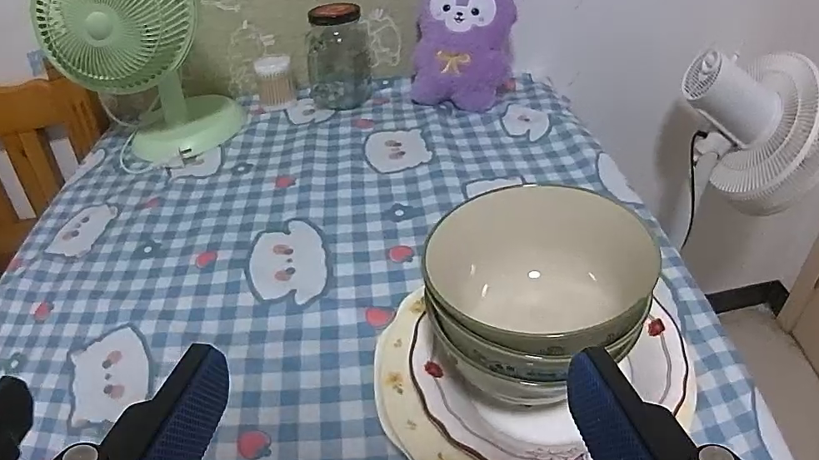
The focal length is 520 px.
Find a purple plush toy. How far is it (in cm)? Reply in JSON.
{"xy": [467, 37], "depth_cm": 64.4}
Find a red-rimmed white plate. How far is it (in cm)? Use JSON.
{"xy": [467, 416], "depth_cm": 28.0}
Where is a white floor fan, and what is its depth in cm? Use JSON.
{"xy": [767, 129], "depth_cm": 63.7}
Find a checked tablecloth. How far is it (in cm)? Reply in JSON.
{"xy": [276, 328], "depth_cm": 39.7}
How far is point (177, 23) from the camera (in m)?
0.51
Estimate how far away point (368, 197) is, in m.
0.54
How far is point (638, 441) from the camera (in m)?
0.08
